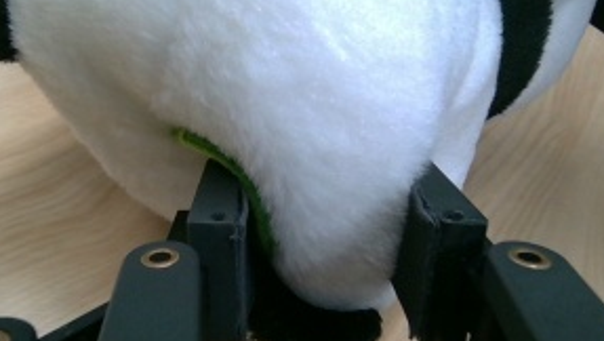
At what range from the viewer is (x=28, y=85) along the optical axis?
0.17 metres

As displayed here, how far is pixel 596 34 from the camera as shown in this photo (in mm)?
449

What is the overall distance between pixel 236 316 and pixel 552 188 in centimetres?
23.9

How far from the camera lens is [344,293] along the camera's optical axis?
0.09 meters

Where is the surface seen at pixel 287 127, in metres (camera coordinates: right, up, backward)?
(-0.003, 0.007, -0.078)

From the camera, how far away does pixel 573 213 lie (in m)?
0.26

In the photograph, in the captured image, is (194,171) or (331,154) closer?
(331,154)

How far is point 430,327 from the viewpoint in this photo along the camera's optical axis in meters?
0.08

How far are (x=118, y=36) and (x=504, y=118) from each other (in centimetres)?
26.2

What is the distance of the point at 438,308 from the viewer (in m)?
0.08

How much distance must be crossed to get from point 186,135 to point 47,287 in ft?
0.26

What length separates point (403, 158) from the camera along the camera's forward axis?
0.274 ft

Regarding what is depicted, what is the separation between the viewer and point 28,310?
4.92 inches

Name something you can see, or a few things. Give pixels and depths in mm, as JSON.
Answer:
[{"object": "white fur", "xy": [276, 64], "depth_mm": 75}]

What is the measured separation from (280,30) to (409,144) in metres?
0.03

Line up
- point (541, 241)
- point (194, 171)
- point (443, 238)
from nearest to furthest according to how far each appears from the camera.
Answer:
point (443, 238) → point (194, 171) → point (541, 241)

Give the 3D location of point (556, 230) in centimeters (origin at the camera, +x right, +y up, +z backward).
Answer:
(12.9, -3.1, -24.1)

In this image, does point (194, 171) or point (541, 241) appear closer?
point (194, 171)
